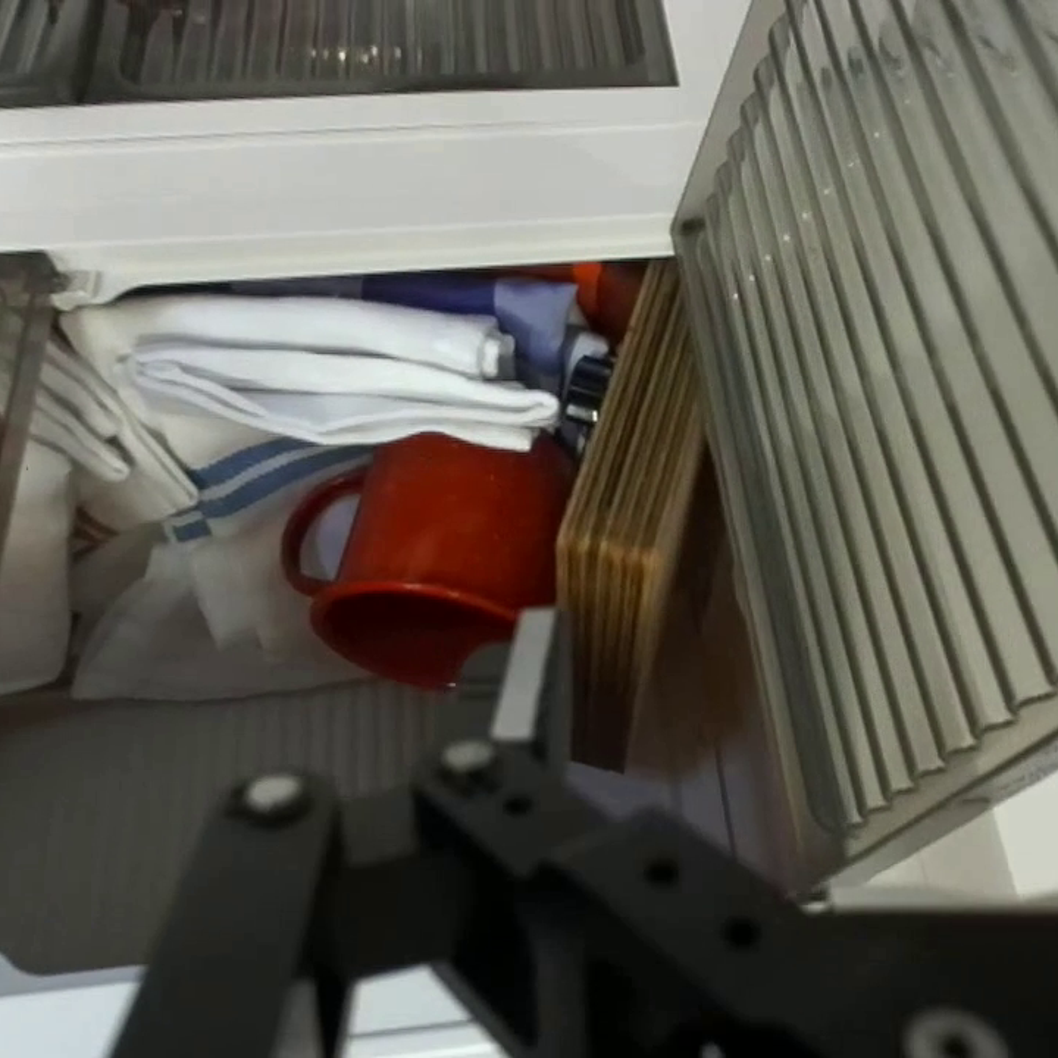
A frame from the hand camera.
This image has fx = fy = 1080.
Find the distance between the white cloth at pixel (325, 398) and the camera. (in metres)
0.34 metres.
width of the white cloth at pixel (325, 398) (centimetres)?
It measures about 3 centimetres.
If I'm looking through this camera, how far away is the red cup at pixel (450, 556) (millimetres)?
Close to 347 millimetres.
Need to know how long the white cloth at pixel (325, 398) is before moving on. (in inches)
Somewhere around 5 inches.
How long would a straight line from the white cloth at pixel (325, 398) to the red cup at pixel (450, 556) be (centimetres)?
Roughly 6 centimetres.
